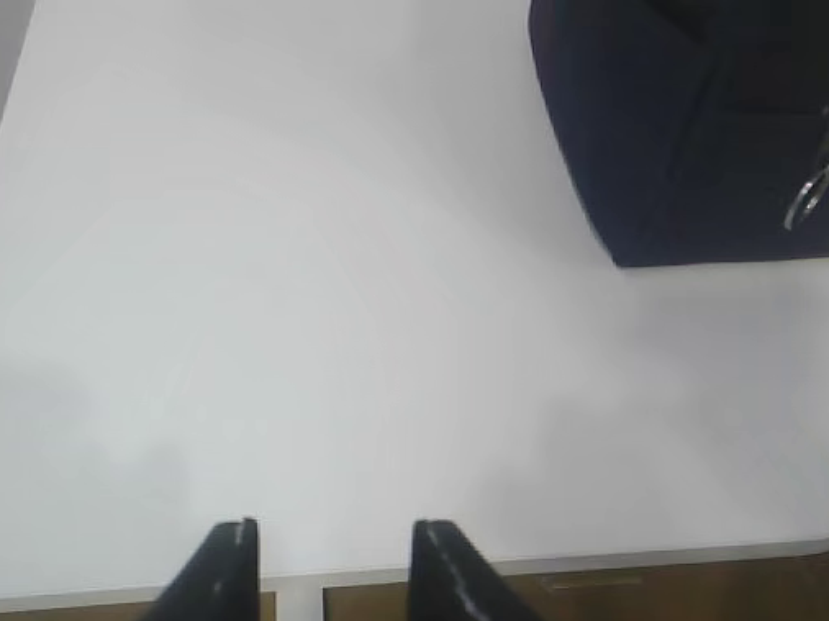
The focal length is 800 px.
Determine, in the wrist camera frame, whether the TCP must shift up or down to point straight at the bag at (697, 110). The answer is up.
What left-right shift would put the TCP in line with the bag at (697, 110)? 15.0 centimeters to the right or so.
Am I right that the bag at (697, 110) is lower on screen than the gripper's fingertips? No.
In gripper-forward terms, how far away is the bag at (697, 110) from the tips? 24.7 centimeters forward.
